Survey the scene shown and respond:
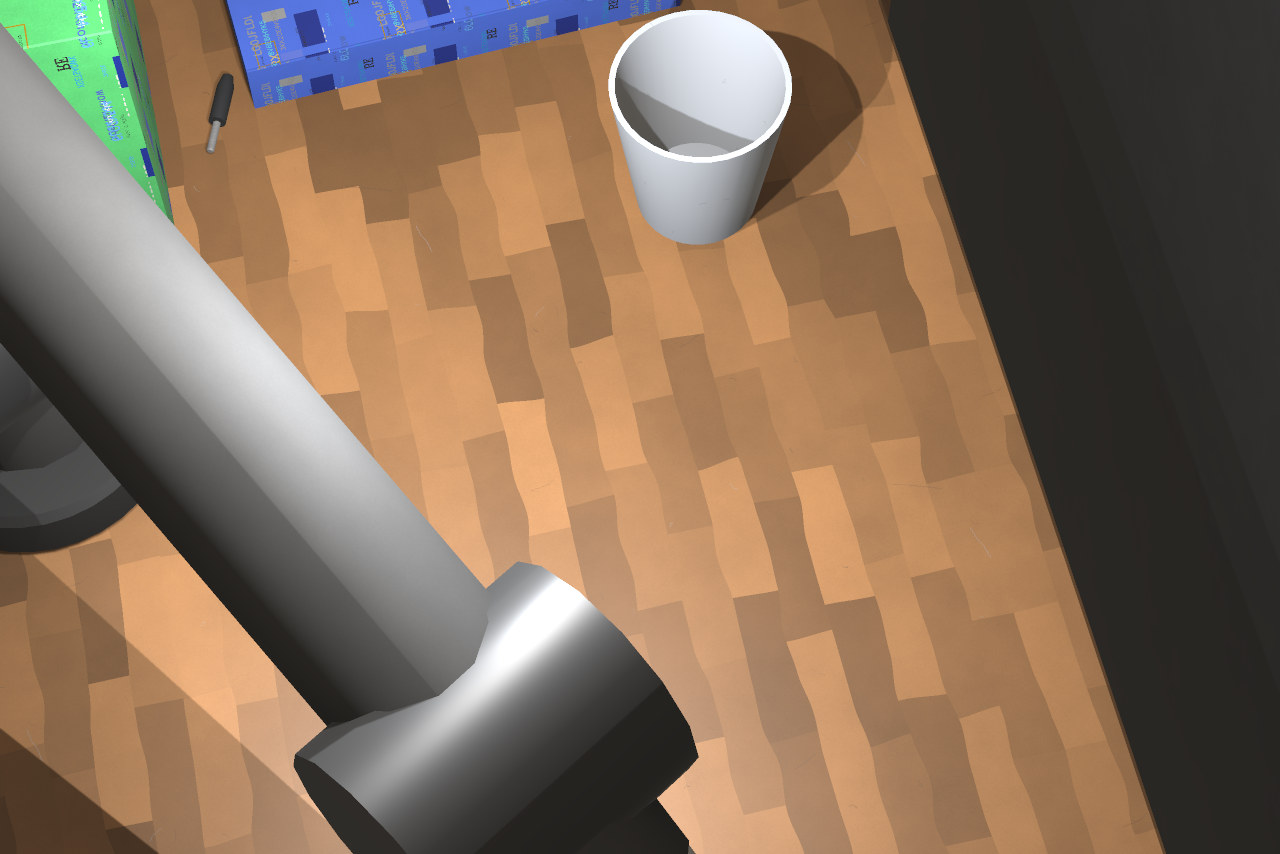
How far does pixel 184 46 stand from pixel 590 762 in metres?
0.604

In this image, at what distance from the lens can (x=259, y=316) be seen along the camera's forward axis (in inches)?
52.67

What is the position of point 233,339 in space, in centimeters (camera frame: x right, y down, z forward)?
(-14.6, -3.1, 96.9)

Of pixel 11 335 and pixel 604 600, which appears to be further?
pixel 604 600

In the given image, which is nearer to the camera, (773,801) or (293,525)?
(293,525)

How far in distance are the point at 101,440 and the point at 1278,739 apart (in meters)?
0.847

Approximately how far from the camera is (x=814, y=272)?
4.426 ft

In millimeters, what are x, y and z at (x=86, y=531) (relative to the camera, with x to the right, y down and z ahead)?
(-261, 49, 1272)

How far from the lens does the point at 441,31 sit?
1.382m

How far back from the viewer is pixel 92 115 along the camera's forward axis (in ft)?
4.013

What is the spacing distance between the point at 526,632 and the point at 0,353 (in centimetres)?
32.2

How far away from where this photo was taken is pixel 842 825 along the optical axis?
47.91 inches

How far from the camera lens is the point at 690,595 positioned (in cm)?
126.9

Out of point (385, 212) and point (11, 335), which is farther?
point (385, 212)

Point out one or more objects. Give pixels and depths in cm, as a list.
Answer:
- cup (699, 112): 136.0 cm

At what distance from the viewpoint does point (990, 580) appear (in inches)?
50.08

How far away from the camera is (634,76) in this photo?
4.312 feet

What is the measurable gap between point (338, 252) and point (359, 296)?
0.092 ft
